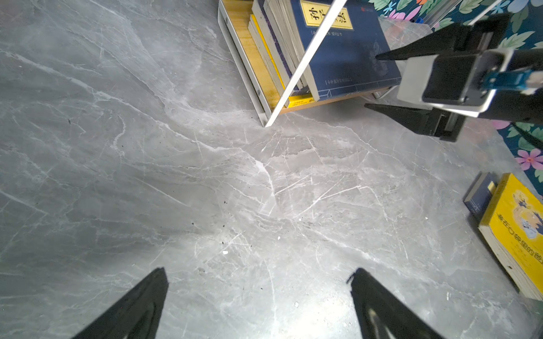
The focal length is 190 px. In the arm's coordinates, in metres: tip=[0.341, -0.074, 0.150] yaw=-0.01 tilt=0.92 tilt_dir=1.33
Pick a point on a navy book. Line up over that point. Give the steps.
Navy book: at (344, 71)
Spot straight below the gripper: (223, 271)
Error right in the image ≈ 0.128 m
Error up in the image ≈ 0.221 m
Image right, in the arm's axes = (cos(yaw), sin(yaw)) = (cos(-0.01), sin(-0.01)) = (1.000, -0.010)
Image up, in the arm's axes = (-sin(yaw), cos(yaw)) = (0.010, 1.000)
Move = error right × image right + error up × image up = 0.128 × (1.000, -0.010) + 0.221 × (0.010, 1.000) = (0.130, 0.220) m
Goal = tip + move = (0.341, -0.074) + (0.130, 0.220) = (0.471, 0.146) m
Distance to move = √(0.130² + 0.220²) = 0.256 m
Already lined up (within 0.02 m)? 0.256 ≥ 0.02, so no
